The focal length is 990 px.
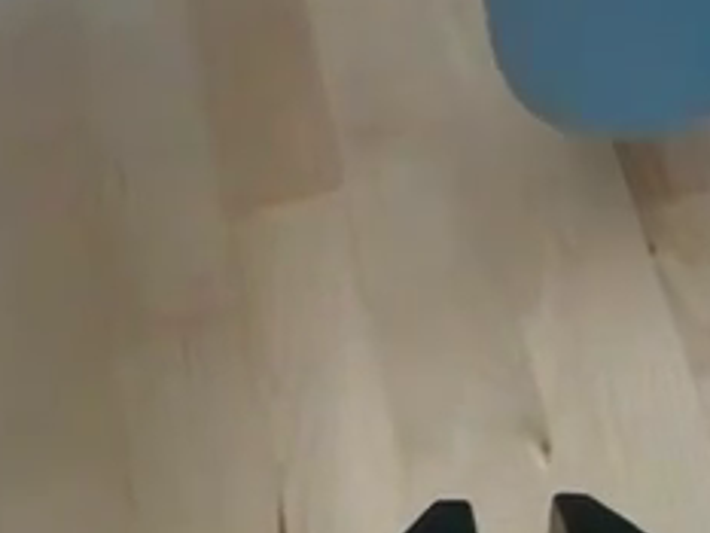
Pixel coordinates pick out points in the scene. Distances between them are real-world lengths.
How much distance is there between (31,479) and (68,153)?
131mm

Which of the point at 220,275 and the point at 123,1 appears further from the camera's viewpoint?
the point at 123,1

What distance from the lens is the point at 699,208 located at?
32.3 centimetres

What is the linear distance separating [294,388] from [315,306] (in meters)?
0.030

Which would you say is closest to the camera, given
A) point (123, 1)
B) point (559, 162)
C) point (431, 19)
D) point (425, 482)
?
point (425, 482)

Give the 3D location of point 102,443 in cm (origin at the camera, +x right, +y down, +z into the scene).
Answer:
(-8.6, 6.1, 33.7)

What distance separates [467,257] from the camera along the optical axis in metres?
0.335

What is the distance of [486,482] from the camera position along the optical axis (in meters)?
0.299

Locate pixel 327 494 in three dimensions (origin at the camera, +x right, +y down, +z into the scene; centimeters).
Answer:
(-0.9, 7.3, 31.0)

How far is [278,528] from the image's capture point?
308 mm

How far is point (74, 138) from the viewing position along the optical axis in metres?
0.399

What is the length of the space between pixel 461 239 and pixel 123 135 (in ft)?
0.469

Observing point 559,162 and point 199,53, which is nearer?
point 559,162

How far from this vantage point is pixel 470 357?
0.318 metres

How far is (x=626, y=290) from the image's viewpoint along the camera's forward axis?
1.036 feet

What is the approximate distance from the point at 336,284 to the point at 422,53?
97 mm

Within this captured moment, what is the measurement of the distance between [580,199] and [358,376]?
9.6 centimetres

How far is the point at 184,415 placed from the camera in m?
0.334

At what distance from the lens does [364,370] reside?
1.069ft

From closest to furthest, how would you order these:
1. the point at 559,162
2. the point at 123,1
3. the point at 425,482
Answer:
1. the point at 425,482
2. the point at 559,162
3. the point at 123,1

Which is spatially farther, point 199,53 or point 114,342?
point 199,53

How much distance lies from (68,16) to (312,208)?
0.150 m

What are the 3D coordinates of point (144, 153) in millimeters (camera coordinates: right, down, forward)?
(-80, -42, 388)
